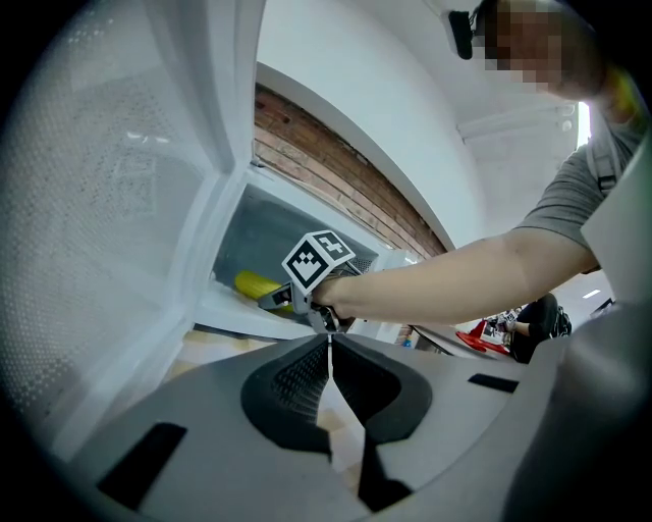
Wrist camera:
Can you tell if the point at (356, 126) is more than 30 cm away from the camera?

yes

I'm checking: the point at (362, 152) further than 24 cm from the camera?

yes

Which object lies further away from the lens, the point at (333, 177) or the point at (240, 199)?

the point at (333, 177)

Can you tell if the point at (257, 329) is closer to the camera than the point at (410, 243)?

yes

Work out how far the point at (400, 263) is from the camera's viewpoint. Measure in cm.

32.1 cm

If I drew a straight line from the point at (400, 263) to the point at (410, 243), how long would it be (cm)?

64.8 cm

